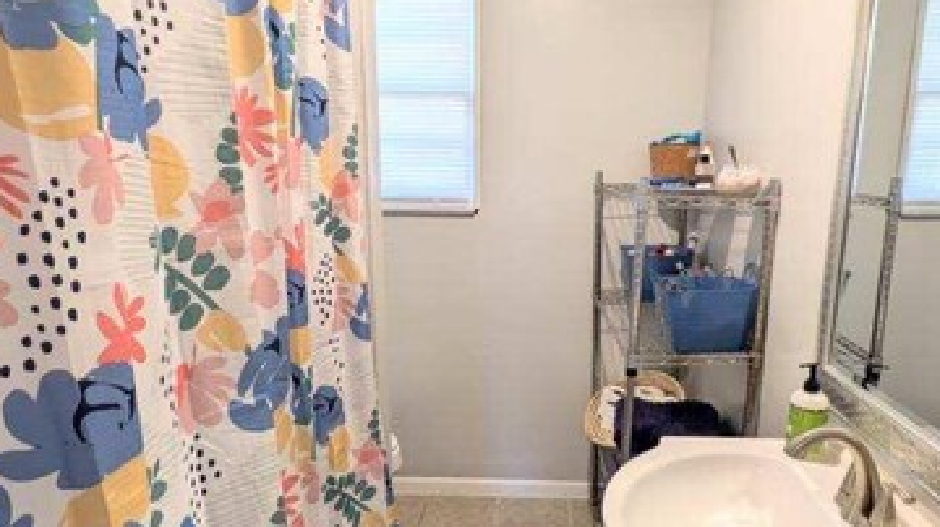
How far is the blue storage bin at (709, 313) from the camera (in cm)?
185.4
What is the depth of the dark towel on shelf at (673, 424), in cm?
214.8
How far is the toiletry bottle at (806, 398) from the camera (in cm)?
128.2
